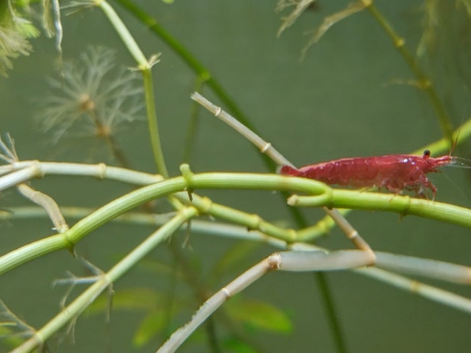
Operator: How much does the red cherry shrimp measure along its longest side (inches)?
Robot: 1.0 inches
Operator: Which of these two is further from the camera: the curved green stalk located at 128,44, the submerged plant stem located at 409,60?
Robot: the submerged plant stem
